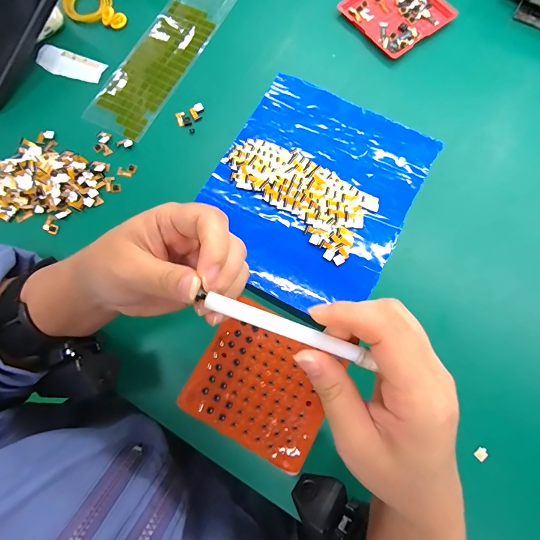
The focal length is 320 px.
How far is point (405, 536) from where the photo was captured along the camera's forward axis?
0.561 ft

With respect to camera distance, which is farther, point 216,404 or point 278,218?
point 278,218

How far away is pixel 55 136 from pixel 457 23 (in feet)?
1.526

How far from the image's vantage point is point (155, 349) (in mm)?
293

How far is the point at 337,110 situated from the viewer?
352 mm

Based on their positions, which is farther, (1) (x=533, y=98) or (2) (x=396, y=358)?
(1) (x=533, y=98)

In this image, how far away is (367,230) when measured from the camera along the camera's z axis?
31.6 cm

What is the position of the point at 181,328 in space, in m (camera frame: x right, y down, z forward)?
(-0.082, 0.055, 0.300)

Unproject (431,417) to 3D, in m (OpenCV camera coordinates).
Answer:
(0.068, 0.062, 0.136)

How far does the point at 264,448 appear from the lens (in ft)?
0.677

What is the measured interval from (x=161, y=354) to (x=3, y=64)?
35.0cm

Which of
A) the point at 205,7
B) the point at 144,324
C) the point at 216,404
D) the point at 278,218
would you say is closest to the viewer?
the point at 216,404

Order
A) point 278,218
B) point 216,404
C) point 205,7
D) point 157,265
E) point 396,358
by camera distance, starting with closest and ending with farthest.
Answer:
point 396,358 < point 157,265 < point 216,404 < point 278,218 < point 205,7

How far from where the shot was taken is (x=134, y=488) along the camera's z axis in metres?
0.218

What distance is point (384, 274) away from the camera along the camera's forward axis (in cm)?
30.4

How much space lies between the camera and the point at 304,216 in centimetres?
31.9

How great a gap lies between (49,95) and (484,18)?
0.503 metres

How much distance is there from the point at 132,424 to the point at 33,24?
41.6 cm

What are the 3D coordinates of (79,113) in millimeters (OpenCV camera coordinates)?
(-209, -171, 354)

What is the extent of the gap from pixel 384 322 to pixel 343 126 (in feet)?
0.888

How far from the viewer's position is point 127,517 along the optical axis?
0.672ft

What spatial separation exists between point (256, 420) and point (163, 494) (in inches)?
3.46

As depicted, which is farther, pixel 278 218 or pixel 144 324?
pixel 278 218
